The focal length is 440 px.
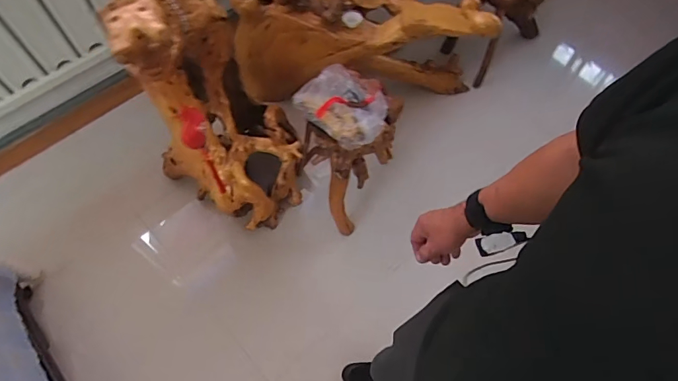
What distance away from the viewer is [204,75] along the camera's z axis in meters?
1.270

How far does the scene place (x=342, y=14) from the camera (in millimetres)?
1554

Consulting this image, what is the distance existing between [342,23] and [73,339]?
4.667 feet

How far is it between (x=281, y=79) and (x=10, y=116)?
98.8 centimetres

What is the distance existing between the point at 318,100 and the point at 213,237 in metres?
1.117

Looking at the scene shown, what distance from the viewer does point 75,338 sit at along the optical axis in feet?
4.906

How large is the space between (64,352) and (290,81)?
49.14 inches

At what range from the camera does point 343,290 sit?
158.5 cm

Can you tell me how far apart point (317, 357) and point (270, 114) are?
0.834 m

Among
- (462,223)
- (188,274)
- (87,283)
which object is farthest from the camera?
(188,274)

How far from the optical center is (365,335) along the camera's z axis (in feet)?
5.057

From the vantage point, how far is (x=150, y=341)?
1701 mm

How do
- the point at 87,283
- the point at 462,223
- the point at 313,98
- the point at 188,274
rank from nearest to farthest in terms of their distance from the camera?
the point at 462,223
the point at 313,98
the point at 87,283
the point at 188,274

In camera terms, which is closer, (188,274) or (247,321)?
(247,321)

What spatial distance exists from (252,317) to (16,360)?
647 millimetres

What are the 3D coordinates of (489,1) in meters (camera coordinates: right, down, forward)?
(0.585, -0.734, 1.710)

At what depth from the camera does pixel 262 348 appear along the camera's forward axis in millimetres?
1477

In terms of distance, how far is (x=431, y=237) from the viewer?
748 mm

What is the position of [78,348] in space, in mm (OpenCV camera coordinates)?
(-867, 527, 1471)

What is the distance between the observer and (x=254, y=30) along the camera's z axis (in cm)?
163.5

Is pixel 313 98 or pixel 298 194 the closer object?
pixel 313 98

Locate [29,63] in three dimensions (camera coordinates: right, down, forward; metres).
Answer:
(-1.041, -0.425, 1.490)
